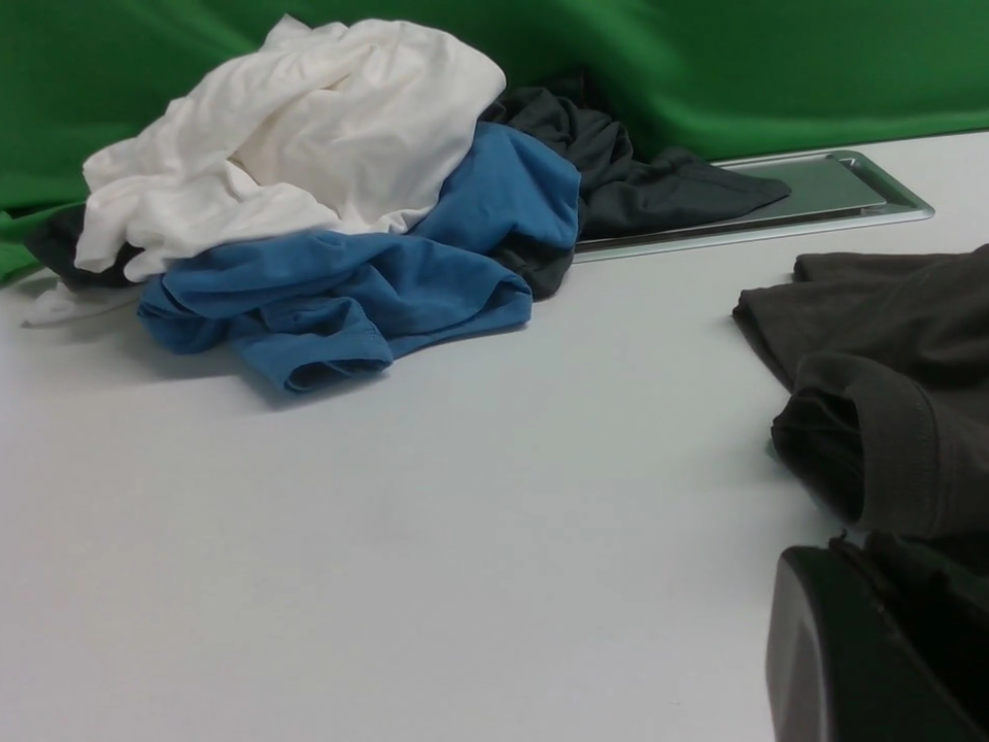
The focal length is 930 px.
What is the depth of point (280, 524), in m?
0.369
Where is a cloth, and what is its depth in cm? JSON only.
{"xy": [326, 302], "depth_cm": 45.9}
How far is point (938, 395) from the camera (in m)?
0.366
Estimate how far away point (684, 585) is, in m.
0.323
